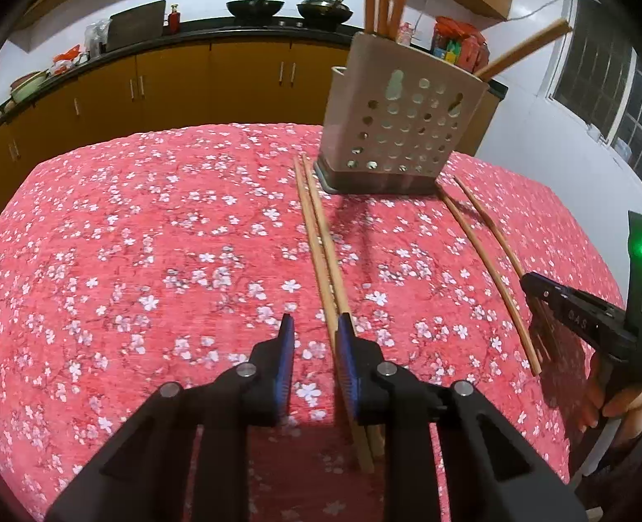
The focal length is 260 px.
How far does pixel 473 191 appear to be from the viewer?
0.301m

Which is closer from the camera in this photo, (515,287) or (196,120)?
(515,287)

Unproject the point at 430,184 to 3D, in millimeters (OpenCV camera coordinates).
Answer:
(122, -84, 255)

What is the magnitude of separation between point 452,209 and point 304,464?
0.268 meters

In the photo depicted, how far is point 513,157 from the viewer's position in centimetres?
133.1

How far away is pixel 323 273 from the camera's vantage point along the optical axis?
0.166m

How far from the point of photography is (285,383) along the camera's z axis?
0.075 meters

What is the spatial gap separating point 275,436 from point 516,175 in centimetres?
65.9

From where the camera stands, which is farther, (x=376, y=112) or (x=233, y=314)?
(x=376, y=112)

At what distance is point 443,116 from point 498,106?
198.6 centimetres

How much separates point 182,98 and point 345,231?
1.272 m

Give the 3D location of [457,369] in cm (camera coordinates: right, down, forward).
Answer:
(9.0, 7.1, 13.9)

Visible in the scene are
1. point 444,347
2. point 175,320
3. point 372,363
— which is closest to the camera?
point 372,363

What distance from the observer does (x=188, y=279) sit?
0.479 ft

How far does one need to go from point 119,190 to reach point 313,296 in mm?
214

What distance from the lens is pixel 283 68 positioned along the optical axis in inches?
37.91

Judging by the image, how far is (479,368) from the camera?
0.141 metres

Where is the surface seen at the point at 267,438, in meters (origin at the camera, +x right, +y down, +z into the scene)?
(-0.026, 0.087, 0.100)

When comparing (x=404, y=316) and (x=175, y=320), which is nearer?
(x=175, y=320)

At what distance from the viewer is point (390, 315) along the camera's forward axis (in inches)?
6.19

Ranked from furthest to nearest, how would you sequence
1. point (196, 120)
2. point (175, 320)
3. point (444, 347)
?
point (196, 120)
point (444, 347)
point (175, 320)

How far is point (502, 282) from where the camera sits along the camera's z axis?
19.3 cm

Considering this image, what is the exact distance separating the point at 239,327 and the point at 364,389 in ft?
0.287
